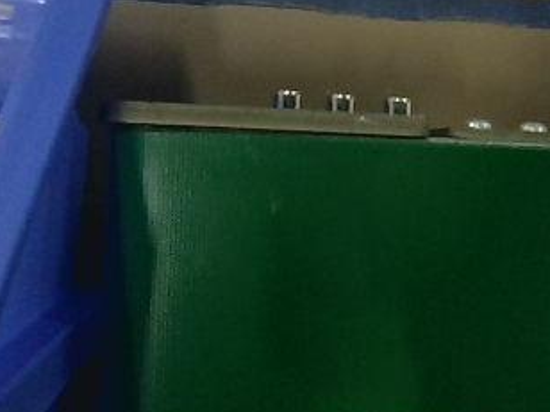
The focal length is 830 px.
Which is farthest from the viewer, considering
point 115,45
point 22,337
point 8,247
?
point 115,45

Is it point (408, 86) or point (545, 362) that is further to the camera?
point (408, 86)

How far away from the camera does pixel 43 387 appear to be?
0.626ft

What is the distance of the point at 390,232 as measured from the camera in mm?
203

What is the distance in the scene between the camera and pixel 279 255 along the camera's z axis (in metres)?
0.203

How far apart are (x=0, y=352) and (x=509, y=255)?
12.1cm

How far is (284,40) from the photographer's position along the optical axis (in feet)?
0.890

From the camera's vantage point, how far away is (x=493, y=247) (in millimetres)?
204

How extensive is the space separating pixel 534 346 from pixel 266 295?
0.069 metres

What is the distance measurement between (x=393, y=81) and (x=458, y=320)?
9.8 cm

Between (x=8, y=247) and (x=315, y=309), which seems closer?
(x=8, y=247)

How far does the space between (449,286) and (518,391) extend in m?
0.033

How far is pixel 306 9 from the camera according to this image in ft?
0.889

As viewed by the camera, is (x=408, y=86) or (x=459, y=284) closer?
(x=459, y=284)

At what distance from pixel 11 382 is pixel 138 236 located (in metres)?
0.047

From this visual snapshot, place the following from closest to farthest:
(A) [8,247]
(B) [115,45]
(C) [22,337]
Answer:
(A) [8,247], (C) [22,337], (B) [115,45]

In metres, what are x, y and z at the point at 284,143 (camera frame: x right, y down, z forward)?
(0.002, -0.015, 0.201)

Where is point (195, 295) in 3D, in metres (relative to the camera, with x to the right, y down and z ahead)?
(-0.019, 0.022, 0.204)

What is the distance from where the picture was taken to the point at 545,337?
0.206m

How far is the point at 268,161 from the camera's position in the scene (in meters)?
0.201

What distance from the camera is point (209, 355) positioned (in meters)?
0.205

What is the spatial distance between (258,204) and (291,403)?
0.050 meters

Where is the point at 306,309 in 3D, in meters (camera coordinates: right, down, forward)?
(0.008, 0.026, 0.205)
